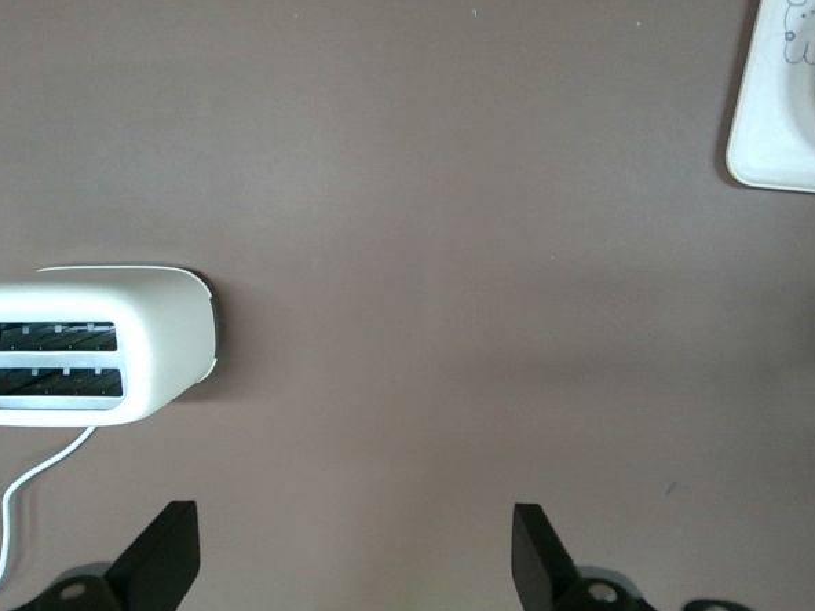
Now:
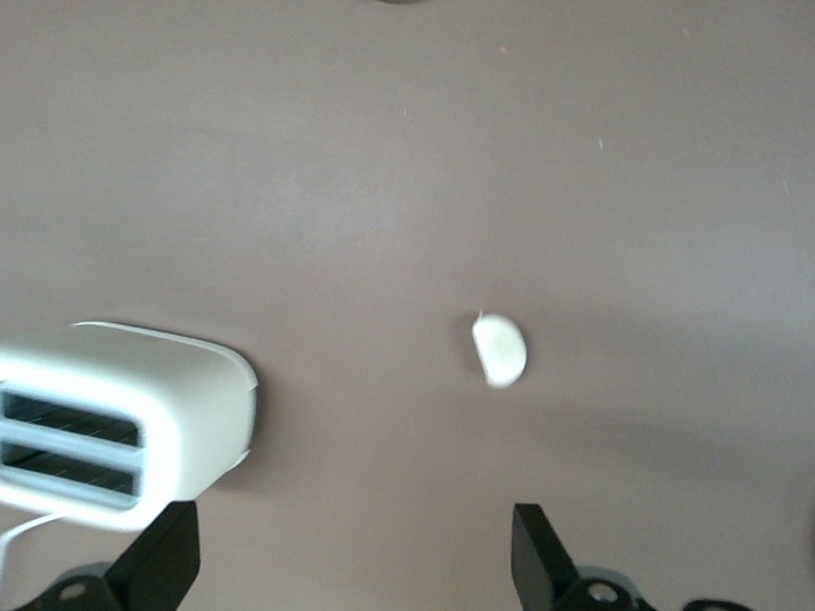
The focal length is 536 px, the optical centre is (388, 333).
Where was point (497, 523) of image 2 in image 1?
[450, 383]
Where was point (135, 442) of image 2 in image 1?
[110, 346]
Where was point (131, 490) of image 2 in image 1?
[113, 392]
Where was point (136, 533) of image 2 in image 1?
[130, 459]
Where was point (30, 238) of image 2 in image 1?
out of view
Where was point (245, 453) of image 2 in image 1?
[214, 361]
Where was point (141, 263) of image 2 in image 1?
[84, 206]
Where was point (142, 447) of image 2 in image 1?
[116, 350]
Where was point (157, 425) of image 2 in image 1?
[127, 329]
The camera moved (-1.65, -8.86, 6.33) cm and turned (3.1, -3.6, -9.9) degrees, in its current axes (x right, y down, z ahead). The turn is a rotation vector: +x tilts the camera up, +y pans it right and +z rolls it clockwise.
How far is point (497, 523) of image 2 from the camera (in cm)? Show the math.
Match in image 1: (450, 383)
Lens distortion: small
Corrected for the turn = (450, 383) rotated by (-3.1, 3.6, 9.9) degrees = (473, 426)
Parallax in y = 426 - 523 = -97 px
Pixels from centre = 426 - 333 = 93 px
Depth = (focal length × move down - pixels from centre × move ahead) / parallax = (536 × (-8.86) - 93 × 6.33) / (-97) = (-4748.96 - 588.69) / (-97) = -5337.65 / (-97) = 55.0 cm
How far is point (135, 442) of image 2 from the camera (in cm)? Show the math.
Match in image 1: (110, 346)
Lens distortion: small
Corrected for the turn = (110, 346) rotated by (-3.1, 3.6, 9.9) degrees = (151, 330)
Parallax in y = 330 - 442 = -112 px
Pixels from centre = 330 - 333 = -3 px
Depth = (focal length × move down - pixels from centre × move ahead) / parallax = (536 × (-8.86) - (-3) × 6.33) / (-112) = (-4748.96 - (-18.99)) / (-112) = -4729.97 / (-112) = 42.2 cm
